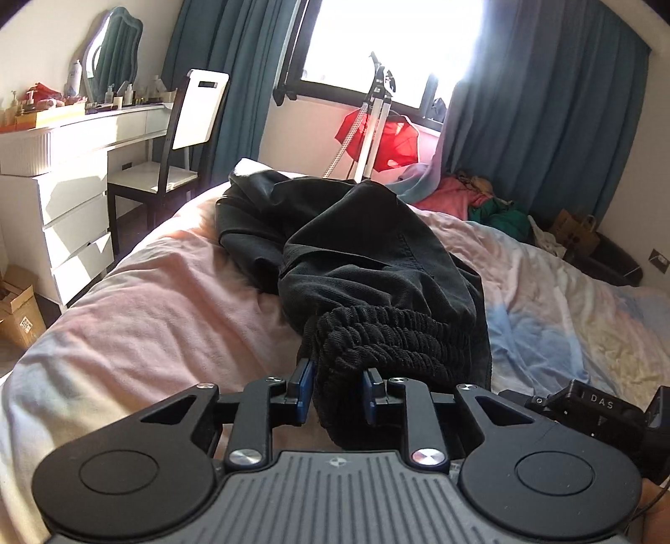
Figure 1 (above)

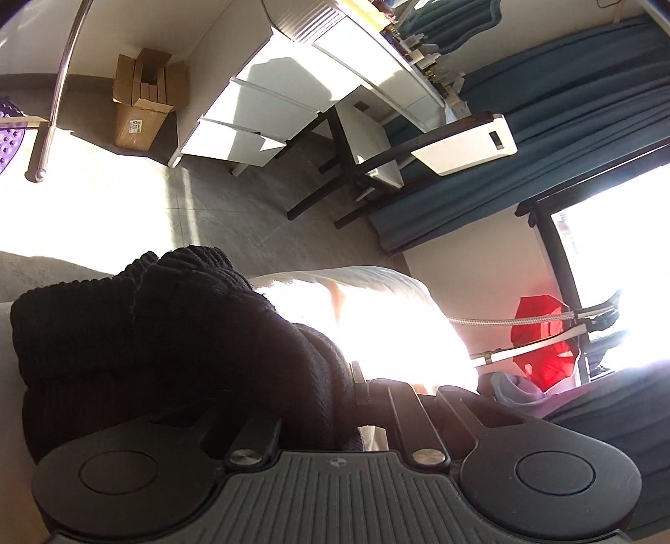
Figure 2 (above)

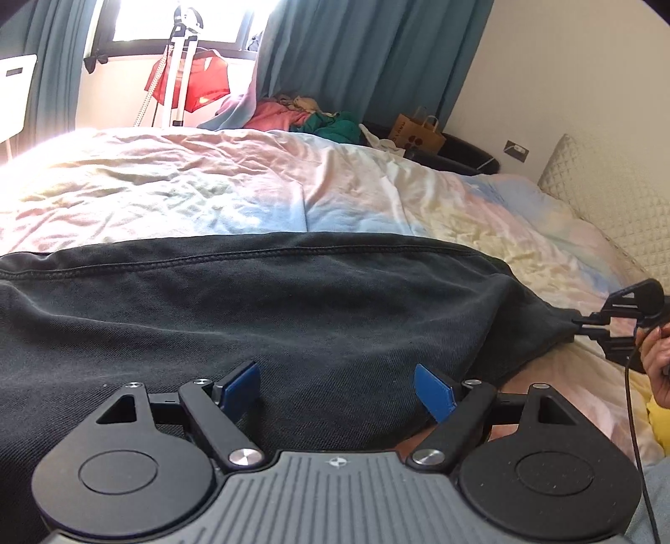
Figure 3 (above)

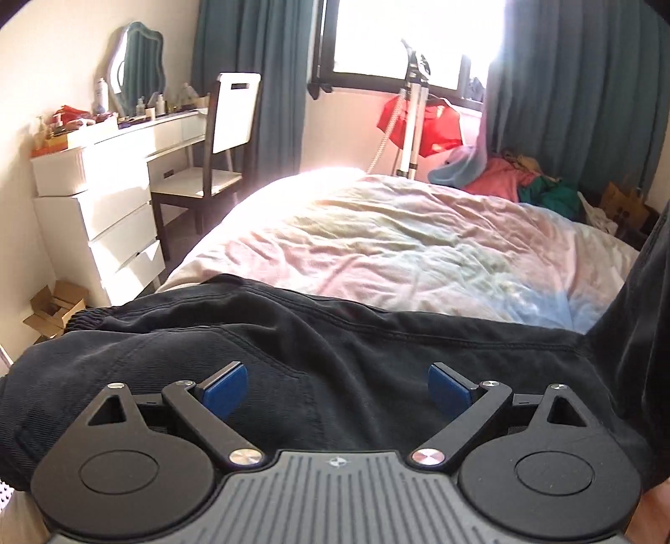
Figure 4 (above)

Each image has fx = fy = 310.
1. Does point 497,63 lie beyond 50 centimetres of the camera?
yes
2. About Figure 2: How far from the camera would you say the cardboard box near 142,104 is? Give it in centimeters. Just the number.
70.6
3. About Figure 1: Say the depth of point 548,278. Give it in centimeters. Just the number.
74.2
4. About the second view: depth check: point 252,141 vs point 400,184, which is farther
point 400,184
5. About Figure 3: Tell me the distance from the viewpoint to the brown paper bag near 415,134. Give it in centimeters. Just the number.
176.5
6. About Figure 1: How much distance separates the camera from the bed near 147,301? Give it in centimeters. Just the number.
31.2
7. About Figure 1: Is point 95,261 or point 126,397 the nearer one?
point 126,397
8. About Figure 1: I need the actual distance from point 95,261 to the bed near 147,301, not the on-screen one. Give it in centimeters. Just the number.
110.9
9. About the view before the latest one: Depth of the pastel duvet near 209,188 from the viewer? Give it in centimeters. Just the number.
45.7
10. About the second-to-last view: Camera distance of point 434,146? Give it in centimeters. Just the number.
183.0
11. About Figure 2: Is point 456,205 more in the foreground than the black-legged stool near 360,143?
no
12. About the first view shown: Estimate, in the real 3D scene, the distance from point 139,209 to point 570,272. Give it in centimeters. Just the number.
240.4
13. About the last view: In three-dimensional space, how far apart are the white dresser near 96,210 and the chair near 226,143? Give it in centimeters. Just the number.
65.9
